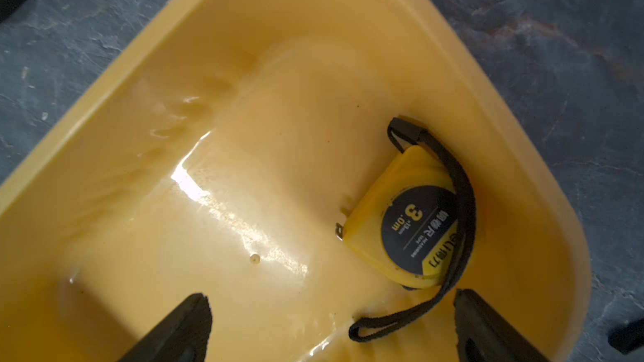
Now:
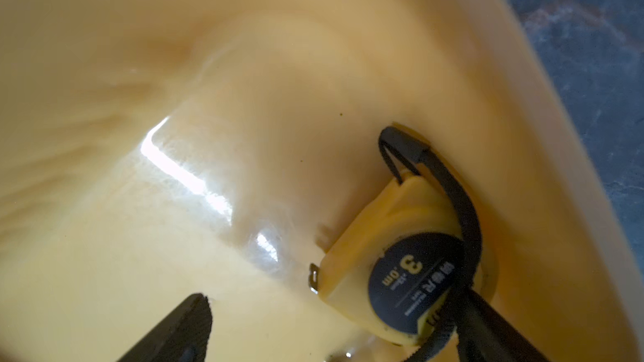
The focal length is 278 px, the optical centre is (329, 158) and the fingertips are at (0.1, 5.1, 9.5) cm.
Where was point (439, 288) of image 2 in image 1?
[437, 233]
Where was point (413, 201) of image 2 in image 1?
[414, 164]
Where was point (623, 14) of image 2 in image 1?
[572, 27]
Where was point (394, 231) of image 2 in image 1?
[399, 185]
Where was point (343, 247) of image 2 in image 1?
[360, 206]
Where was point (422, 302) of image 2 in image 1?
[424, 245]
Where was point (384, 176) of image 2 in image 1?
[392, 153]
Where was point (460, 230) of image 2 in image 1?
[452, 184]
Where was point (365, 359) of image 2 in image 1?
[387, 313]
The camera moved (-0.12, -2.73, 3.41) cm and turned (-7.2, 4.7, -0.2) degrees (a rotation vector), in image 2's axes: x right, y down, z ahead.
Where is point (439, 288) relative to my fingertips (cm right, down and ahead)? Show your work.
Match in image 1: (437, 233)
Lens distortion: small
With the camera's turn undone = (437, 233) rotated by (7.2, -4.7, 0.2) degrees = (409, 195)
Disparity in y = 195 - 288 = -93 px
Pixels from centre = 195 - 158 = 37 px
Depth = (focal length · move down - pixels from centre · move ahead) / disparity = (278 · (-2.73) - 37 · 3.41) / (-93) = (-758.94 - 126.17) / (-93) = -885.11 / (-93) = 9.5 cm
Right of the camera ≈ 3.8 cm
Down from the camera ≈ 4.1 cm
Offset = (right, down, depth) - fingertips = (3.8, 4.1, 9.5) - (0.1, 5.1, 9.5) = (3.7, -1.0, 0.0) cm
Between the fingers? maybe
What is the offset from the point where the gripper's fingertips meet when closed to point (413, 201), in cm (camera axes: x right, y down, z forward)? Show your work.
Match in image 1: (414, 164)
Lens distortion: small
With the camera's turn undone = (414, 164) rotated by (7.2, -4.7, 0.2) degrees = (390, 129)
Disparity in y = 129 - 201 = -72 px
Pixels from centre = 129 - 158 = -29 px
Depth = (focal length · move down - pixels from centre · move ahead) / disparity = (278 · (-2.73) - (-29) · 3.41) / (-72) = (-758.94 - (-98.89)) / (-72) = -660.05 / (-72) = 9.2 cm
Right of the camera = (x - centre x) · depth / focal length = (413 - 329) · 9.2 / 278 = 2.8 cm
Down from the camera = (y - centre y) · depth / focal length = (201 - 158) · 9.2 / 278 = 1.4 cm
Offset = (right, down, depth) - fingertips = (2.8, 1.4, 9.2) - (0.1, 5.1, 9.5) = (2.7, -3.7, -0.3) cm
Between the fingers? no
